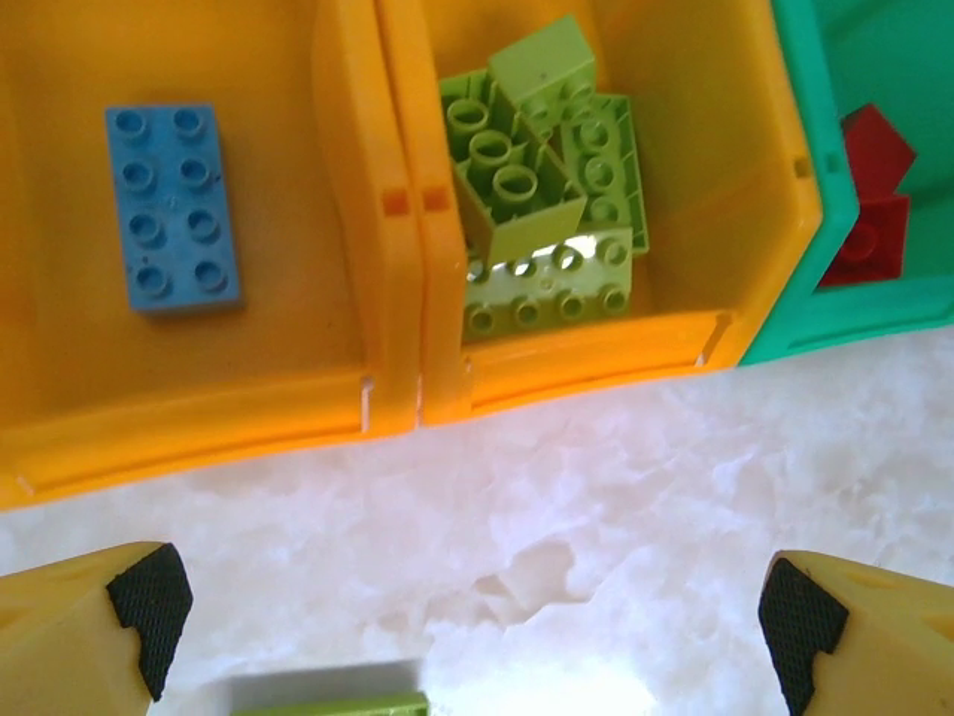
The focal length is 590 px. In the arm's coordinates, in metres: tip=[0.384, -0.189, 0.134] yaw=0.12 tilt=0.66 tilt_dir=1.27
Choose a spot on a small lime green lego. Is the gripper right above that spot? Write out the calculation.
Small lime green lego: pixel (577, 279)
Where the gripper would land: (369, 503)
Offset right in the picture ≈ 0.064 m
Offset up in the picture ≈ 0.077 m
Picture right, in the arm's axes = (cos(yaw), sin(yaw)) = (cos(0.12), sin(0.12)) = (0.993, 0.120)
Picture up, in the arm's axes = (-sin(yaw), cos(yaw)) = (-0.120, 0.993)
Move = offset right × picture right + offset up × picture up = 0.064 × (0.993, 0.120) + 0.077 × (-0.120, 0.993) = (0.054, 0.084) m
New position = tip + move = (0.384, -0.189) + (0.054, 0.084) = (0.438, -0.105) m
Distance to move = √(0.054² + 0.084²) = 0.100 m
Lined up (within 0.02 m)? 0.100 ≥ 0.02, so no
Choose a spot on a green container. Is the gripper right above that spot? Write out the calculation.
Green container: pixel (886, 52)
Where the gripper would land: (369, 503)
Offset right in the picture ≈ 0.215 m
Offset up in the picture ≈ 0.193 m
Picture right, in the arm's axes = (cos(yaw), sin(yaw)) = (cos(0.12), sin(0.12)) = (0.993, 0.120)
Picture up, in the arm's axes = (-sin(yaw), cos(yaw)) = (-0.120, 0.993)
Move = offset right × picture right + offset up × picture up = 0.215 × (0.993, 0.120) + 0.193 × (-0.120, 0.993) = (0.190, 0.217) m
New position = tip + move = (0.384, -0.189) + (0.190, 0.217) = (0.574, 0.028) m
Distance to move = √(0.190² + 0.217²) = 0.288 m
Lined up (within 0.02 m)? 0.288 ≥ 0.02, so no
